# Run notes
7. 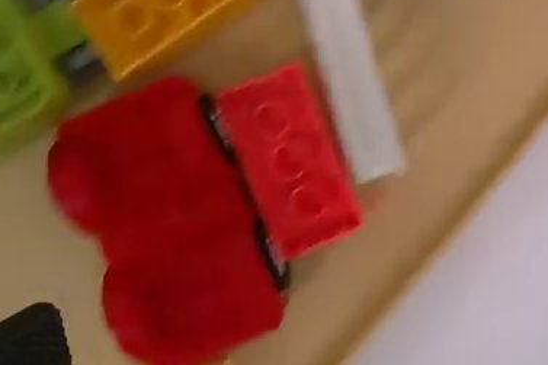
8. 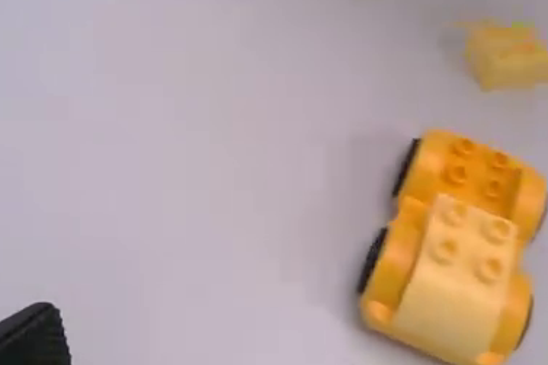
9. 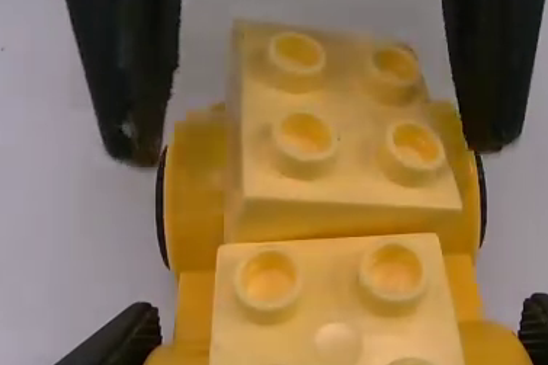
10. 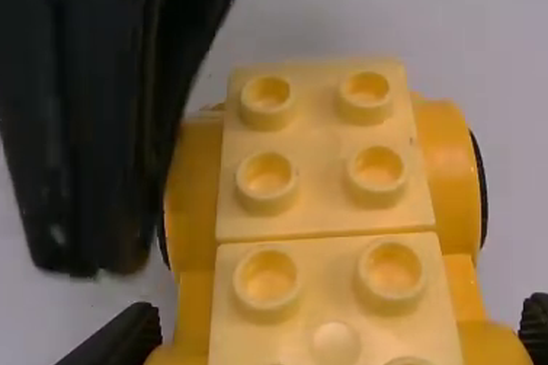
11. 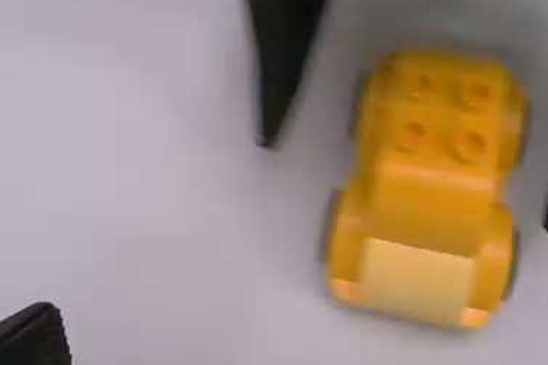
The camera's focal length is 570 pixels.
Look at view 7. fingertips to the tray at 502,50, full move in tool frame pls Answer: 0.061 meters right, then 0.005 meters up, then 0.132 meters forward
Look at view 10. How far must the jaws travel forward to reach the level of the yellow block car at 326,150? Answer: 0.008 meters
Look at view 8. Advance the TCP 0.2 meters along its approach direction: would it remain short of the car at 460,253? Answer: No
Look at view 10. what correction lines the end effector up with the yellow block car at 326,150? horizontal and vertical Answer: 0.002 meters left, then 0.030 meters up
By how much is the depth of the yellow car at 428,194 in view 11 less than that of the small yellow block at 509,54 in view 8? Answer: 0.139 meters
